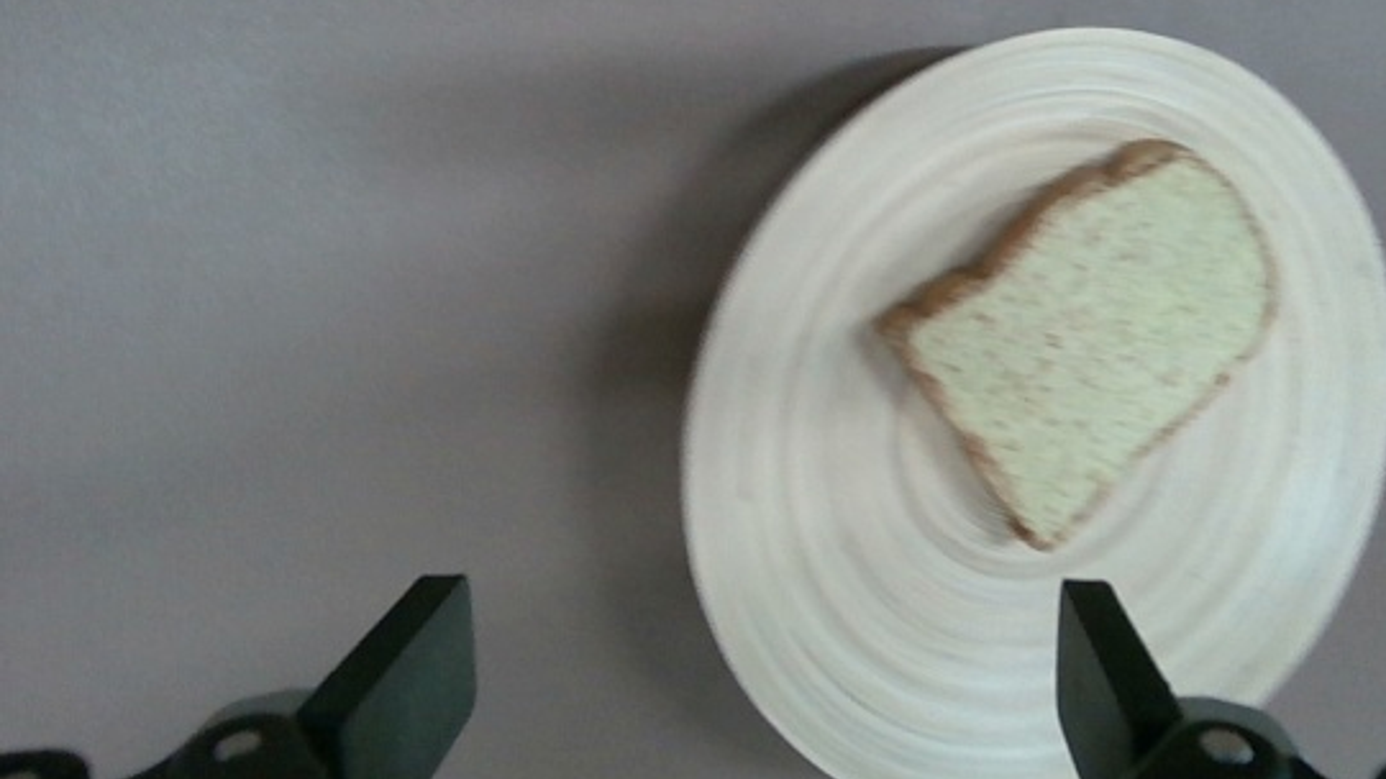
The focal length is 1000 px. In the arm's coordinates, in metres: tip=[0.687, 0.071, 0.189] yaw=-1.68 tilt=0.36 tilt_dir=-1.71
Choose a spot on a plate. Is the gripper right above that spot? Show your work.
Plate: pixel (885, 621)
Spot straight below the gripper: (605, 394)
Gap right in the image ≈ 0.098 m
Gap up in the image ≈ -0.093 m
Image right, in the arm's axes = (cos(yaw), sin(yaw)) = (cos(-1.68), sin(-1.68)) = (-0.109, -0.994)
Image up, in the arm's axes = (-sin(yaw), cos(yaw)) = (0.994, -0.109)
Move = gap right × image right + gap up × image up = 0.098 × (-0.109, -0.994) + (-0.093) × (0.994, -0.109) = (-0.103, -0.087) m
Target = tip + move = (0.687, 0.071) + (-0.103, -0.087) = (0.584, -0.016) m
Length of the move = √((-0.103)² + (-0.087)²) = 0.135 m
Lined up (within 0.02 m)? 0.135 ≥ 0.02, so no
